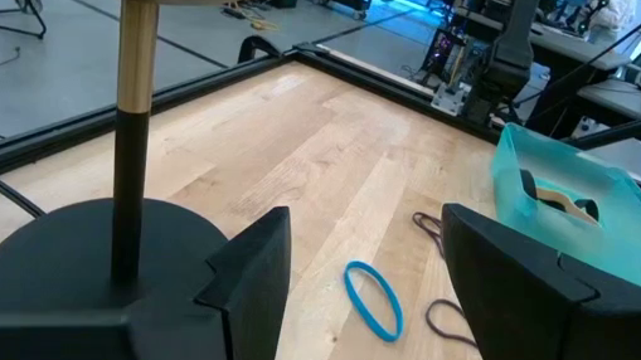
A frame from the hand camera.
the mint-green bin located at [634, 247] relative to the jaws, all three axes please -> 0.300 m to the right, 0.179 m down and 0.253 m forward in the gripper frame.
